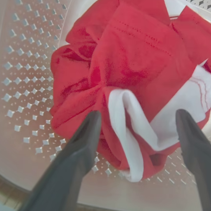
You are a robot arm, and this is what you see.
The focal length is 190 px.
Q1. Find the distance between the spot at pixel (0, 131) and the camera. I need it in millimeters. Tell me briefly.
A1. That's 161 mm.

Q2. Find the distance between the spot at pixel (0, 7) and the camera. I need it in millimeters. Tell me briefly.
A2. That's 147 mm.

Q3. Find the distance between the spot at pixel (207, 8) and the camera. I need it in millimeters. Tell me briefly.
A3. That's 223 mm.

